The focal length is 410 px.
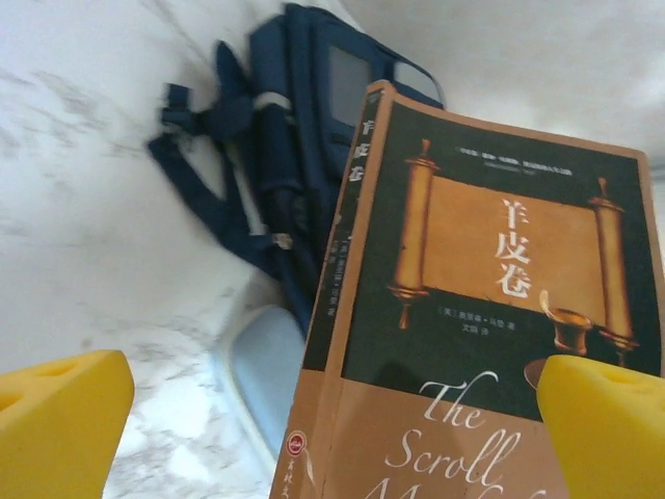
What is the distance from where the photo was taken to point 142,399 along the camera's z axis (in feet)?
0.935

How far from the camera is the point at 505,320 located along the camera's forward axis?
169 mm

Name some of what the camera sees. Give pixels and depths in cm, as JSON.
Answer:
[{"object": "book", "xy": [499, 260], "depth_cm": 18.1}]

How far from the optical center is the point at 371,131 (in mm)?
196

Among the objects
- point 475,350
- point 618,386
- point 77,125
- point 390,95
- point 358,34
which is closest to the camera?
point 618,386

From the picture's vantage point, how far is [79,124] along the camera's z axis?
10.87 inches

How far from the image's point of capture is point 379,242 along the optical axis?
174 millimetres

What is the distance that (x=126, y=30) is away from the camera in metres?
0.311

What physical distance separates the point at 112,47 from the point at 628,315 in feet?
1.198

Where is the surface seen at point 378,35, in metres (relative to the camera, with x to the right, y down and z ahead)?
(0.070, -0.311, 0.593)

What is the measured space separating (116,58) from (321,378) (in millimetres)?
290

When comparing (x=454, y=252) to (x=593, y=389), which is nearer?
(x=593, y=389)

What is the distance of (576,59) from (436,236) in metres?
0.562

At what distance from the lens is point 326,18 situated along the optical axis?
0.419 m

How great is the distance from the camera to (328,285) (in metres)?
0.166

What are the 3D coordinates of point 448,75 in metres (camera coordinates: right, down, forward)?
(0.186, -0.274, 0.643)

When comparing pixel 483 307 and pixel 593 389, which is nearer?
pixel 593 389

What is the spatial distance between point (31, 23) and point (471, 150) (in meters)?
0.288
